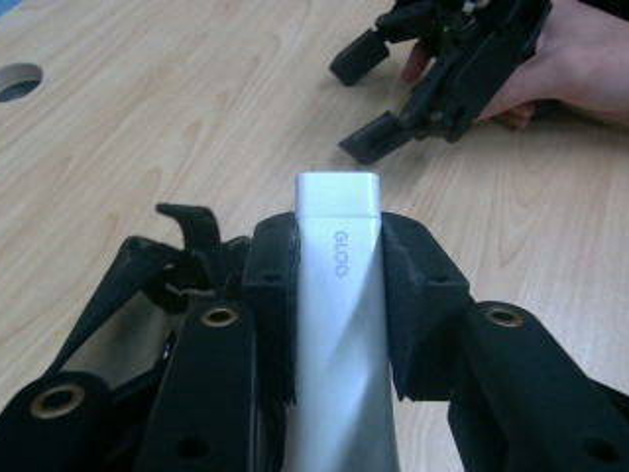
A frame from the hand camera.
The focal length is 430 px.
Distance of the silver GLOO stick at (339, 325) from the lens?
90 mm
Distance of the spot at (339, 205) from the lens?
99 mm
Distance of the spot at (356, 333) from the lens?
89 mm
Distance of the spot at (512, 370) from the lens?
61 mm
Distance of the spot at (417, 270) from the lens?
79 mm
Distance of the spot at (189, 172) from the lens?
280 mm
